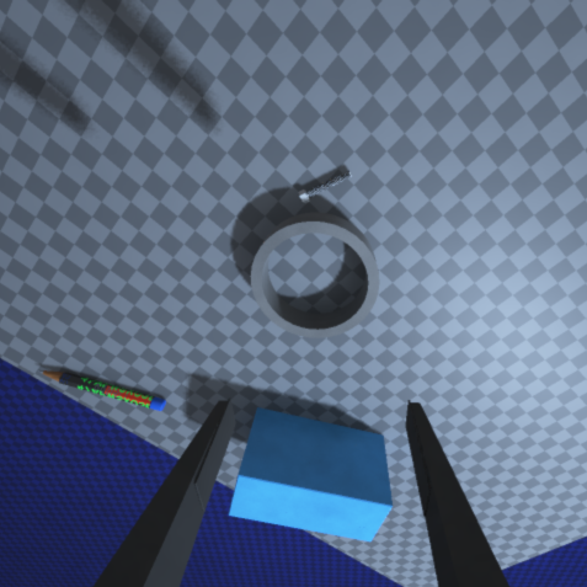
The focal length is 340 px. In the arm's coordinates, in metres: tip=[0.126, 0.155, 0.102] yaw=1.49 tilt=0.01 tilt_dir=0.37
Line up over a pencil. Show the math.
Pencil: at (106, 389)
Spot straight below the gripper: (329, 272)
Error right in the image ≈ -0.210 m
Error up in the image ≈ -0.112 m
Image right, in the arm's axes = (cos(yaw), sin(yaw)) = (cos(1.49), sin(1.49)) = (0.081, 0.997)
Image up, in the arm's axes = (-sin(yaw), cos(yaw)) = (-0.997, 0.081)
Move = error right × image right + error up × image up = -0.210 × (0.081, 0.997) + (-0.112) × (-0.997, 0.081) = (0.095, -0.218) m
New position = tip + move = (0.126, 0.155) + (0.095, -0.218) = (0.221, -0.063) m
Distance to move = √(0.095² + (-0.218)²) = 0.238 m
Lined up before moving (within 0.02 m)? 0.238 ≥ 0.02, so no
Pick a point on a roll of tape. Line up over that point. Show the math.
Roll of tape: at (298, 316)
Spot straight below the gripper: (329, 272)
Error right in the image ≈ -0.025 m
Error up in the image ≈ -0.033 m
Image right, in the arm's axes = (cos(yaw), sin(yaw)) = (cos(1.49), sin(1.49)) = (0.081, 0.997)
Image up, in the arm's axes = (-sin(yaw), cos(yaw)) = (-0.997, 0.081)
Move = error right × image right + error up × image up = -0.025 × (0.081, 0.997) + (-0.033) × (-0.997, 0.081) = (0.031, -0.028) m
New position = tip + move = (0.126, 0.155) + (0.031, -0.028) = (0.157, 0.127) m
Distance to move = √(0.031² + (-0.028)²) = 0.042 m
Lined up before moving (within 0.02 m)? 0.042 ≥ 0.02, so no
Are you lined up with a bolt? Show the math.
Bolt: at (323, 187)
Spot straight below the gripper: (329, 272)
Error right in the image ≈ -0.003 m
Error up in the image ≈ 0.065 m
Image right, in the arm's axes = (cos(yaw), sin(yaw)) = (cos(1.49), sin(1.49)) = (0.081, 0.997)
Image up, in the arm's axes = (-sin(yaw), cos(yaw)) = (-0.997, 0.081)
Move = error right × image right + error up × image up = -0.003 × (0.081, 0.997) + 0.065 × (-0.997, 0.081) = (-0.065, 0.002) m
New position = tip + move = (0.126, 0.155) + (-0.065, 0.002) = (0.061, 0.157) m
Distance to move = √((-0.065)² + 0.002²) = 0.065 m
Lined up (within 0.02 m)? 0.065 ≥ 0.02, so no
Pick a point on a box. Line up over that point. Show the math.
Box: at (313, 476)
Spot straight below the gripper: (329, 272)
Error right in the image ≈ -0.016 m
Error up in the image ≈ -0.160 m
Image right, in the arm's axes = (cos(yaw), sin(yaw)) = (cos(1.49), sin(1.49)) = (0.081, 0.997)
Image up, in the arm's axes = (-sin(yaw), cos(yaw)) = (-0.997, 0.081)
Move = error right × image right + error up × image up = -0.016 × (0.081, 0.997) + (-0.160) × (-0.997, 0.081) = (0.158, -0.029) m
New position = tip + move = (0.126, 0.155) + (0.158, -0.029) = (0.284, 0.126) m
Distance to move = √(0.158² + (-0.029)²) = 0.161 m
Lined up before moving (within 0.02 m)? 0.161 ≥ 0.02, so no
